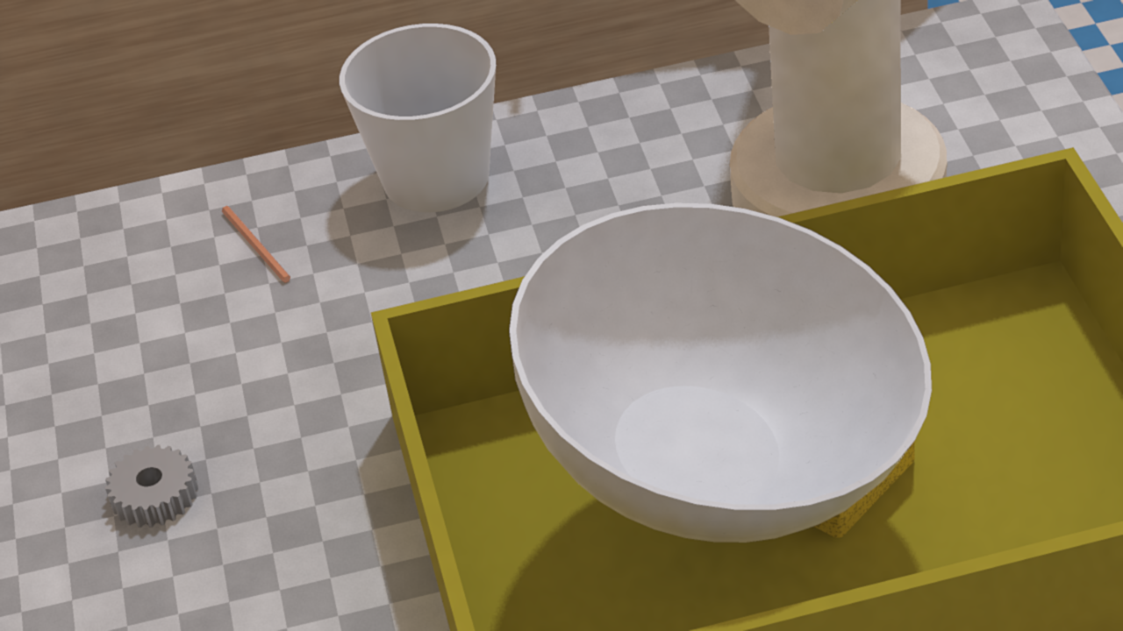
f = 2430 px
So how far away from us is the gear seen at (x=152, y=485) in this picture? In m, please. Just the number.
1.25
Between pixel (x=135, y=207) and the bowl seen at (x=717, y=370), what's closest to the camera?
bowl seen at (x=717, y=370)
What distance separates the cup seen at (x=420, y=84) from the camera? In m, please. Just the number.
1.43
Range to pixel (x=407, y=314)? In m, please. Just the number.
1.24
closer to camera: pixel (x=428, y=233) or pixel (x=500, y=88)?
pixel (x=428, y=233)
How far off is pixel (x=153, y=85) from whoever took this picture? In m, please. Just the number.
1.70
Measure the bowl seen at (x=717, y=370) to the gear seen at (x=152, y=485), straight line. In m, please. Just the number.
0.30
